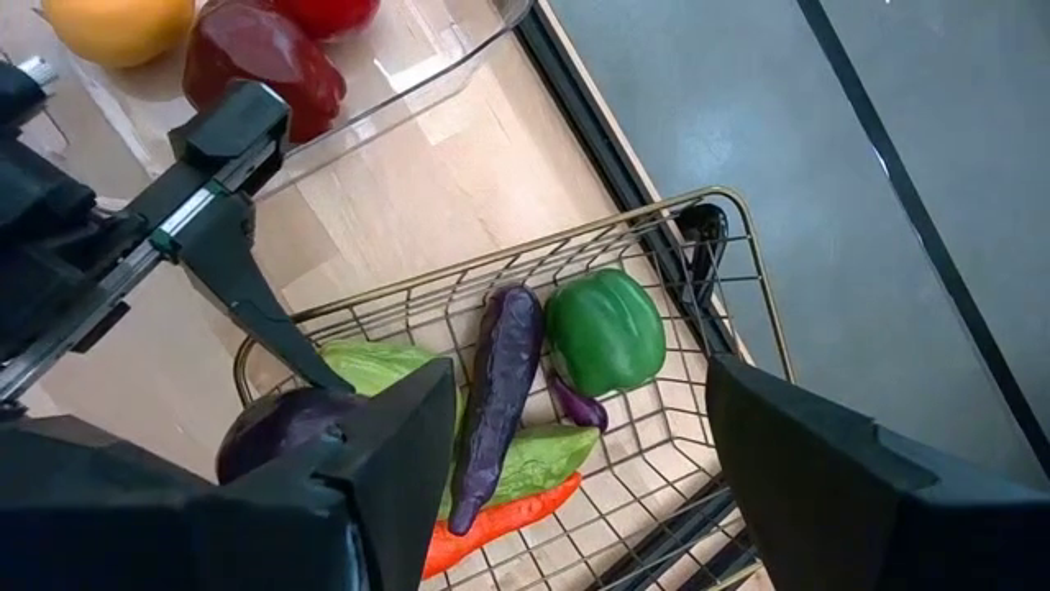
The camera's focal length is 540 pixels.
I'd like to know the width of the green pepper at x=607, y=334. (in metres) I'd say 0.075 meters.
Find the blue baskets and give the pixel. I don't see the blue baskets anywhere in the frame.
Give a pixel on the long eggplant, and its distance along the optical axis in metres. x=501, y=394, 0.341 meters
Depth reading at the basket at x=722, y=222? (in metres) Roughly 0.400 meters.
